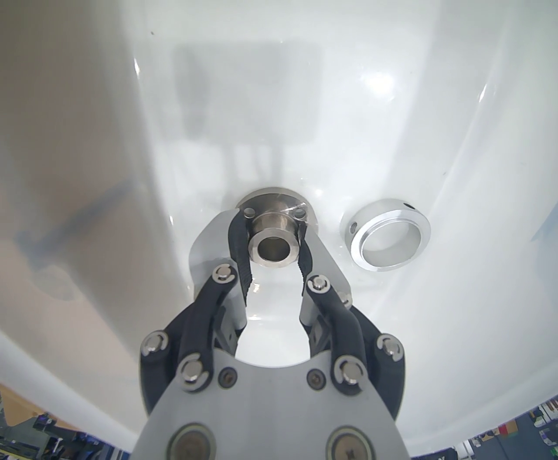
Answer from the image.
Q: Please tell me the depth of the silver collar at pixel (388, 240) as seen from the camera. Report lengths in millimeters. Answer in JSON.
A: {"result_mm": 140}
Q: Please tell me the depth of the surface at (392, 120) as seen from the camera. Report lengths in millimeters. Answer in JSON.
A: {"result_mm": 103}
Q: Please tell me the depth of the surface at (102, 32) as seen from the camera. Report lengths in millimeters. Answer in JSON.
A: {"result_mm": 74}
